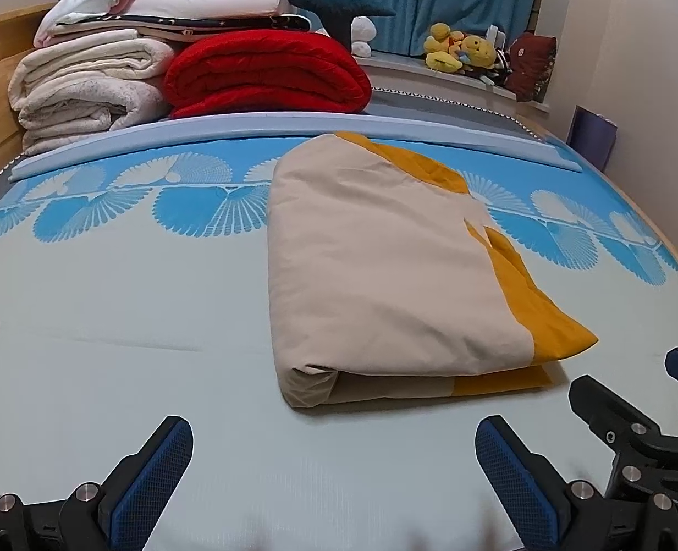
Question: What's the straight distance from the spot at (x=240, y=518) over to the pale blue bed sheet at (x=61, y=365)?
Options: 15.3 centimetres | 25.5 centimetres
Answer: 25.5 centimetres

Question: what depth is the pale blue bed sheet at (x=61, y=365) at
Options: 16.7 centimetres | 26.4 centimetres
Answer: 26.4 centimetres

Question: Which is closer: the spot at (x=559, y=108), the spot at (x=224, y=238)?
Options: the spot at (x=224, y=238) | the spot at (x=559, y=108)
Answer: the spot at (x=224, y=238)

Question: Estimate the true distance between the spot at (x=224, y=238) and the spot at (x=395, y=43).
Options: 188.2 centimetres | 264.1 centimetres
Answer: 188.2 centimetres

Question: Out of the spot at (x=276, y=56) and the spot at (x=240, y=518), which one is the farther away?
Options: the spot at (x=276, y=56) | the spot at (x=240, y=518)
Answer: the spot at (x=276, y=56)

